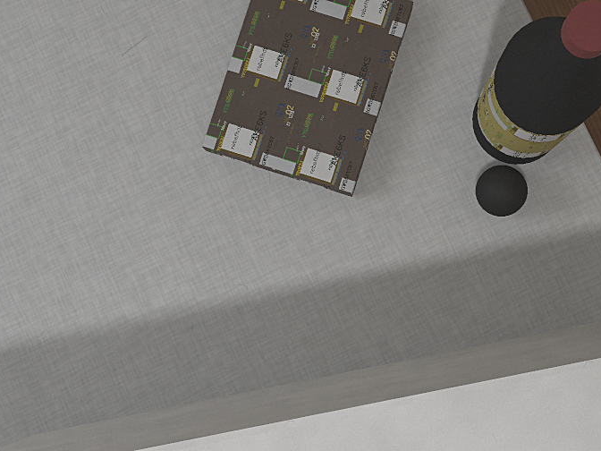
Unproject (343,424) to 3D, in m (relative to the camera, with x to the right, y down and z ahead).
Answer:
(0.023, 0.104, 0.548)

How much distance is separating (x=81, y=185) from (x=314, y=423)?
1.438 ft

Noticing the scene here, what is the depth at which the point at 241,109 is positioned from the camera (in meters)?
0.887

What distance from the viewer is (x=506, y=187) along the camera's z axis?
850mm

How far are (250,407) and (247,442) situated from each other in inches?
5.81

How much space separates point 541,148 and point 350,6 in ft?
0.678

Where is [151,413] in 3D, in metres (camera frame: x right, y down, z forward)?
(-0.121, 0.153, 0.855)

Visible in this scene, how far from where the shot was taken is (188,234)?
2.973 ft

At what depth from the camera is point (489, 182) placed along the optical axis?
2.806 feet

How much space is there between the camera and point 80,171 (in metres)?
0.916

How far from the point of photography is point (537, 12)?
5.692ft

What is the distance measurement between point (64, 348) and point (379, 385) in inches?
13.71

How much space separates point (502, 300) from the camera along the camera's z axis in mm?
885

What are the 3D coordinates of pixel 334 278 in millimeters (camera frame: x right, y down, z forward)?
(29, 45, 895)

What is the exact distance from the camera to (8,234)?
916mm

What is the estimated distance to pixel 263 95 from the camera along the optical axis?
887mm

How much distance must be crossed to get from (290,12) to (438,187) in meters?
0.194
